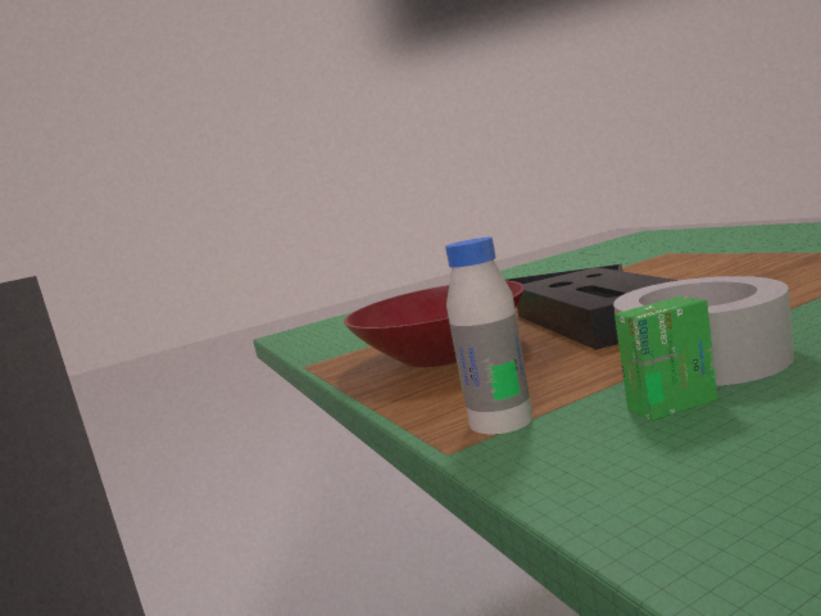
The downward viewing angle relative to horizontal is 10 deg.
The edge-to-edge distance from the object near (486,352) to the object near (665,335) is 6 cm.
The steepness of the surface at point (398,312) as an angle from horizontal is 51 deg.
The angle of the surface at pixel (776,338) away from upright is 0 deg.
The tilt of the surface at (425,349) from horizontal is 45 deg.
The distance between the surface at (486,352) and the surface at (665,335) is 10 cm.
